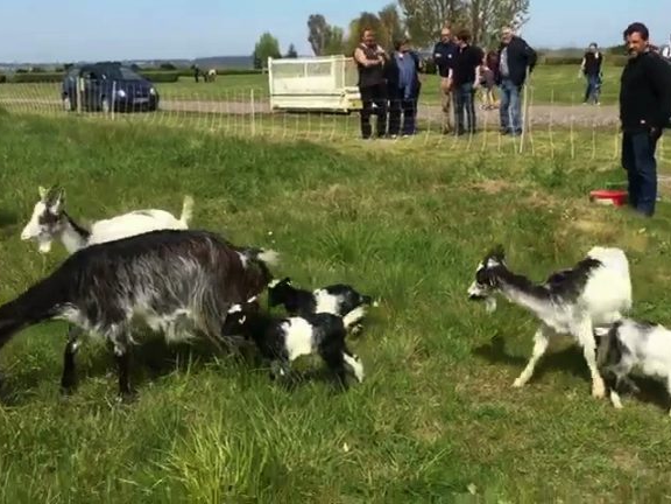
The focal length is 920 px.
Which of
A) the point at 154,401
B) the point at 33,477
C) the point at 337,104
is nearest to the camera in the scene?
the point at 33,477

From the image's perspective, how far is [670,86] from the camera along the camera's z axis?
937 cm

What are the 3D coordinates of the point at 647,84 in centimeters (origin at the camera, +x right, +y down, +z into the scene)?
(322, -173, 946)

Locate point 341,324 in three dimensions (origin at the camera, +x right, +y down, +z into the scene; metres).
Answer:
(0.04, 0.45, 5.65)

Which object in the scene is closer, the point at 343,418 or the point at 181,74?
the point at 343,418

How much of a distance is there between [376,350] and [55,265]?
11.0 ft

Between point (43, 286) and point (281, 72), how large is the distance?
23150mm

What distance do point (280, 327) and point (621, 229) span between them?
16.9 feet

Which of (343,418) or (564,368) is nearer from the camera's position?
(343,418)

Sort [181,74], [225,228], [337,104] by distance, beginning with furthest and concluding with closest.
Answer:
[181,74] → [337,104] → [225,228]

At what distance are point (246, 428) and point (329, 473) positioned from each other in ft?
1.61

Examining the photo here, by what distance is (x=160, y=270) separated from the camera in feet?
18.5

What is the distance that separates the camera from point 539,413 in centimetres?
539

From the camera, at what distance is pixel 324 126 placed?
22553 millimetres

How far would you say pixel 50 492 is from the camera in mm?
4324

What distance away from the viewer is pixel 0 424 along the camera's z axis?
5.01 m

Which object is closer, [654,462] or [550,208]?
[654,462]

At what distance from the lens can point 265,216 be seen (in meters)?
10.3

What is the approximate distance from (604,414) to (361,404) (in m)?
1.41

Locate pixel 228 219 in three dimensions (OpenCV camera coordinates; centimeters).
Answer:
(-121, -36, 1044)

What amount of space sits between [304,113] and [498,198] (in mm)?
16565

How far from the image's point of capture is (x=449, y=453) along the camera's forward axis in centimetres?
478

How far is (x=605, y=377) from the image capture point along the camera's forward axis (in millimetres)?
5673
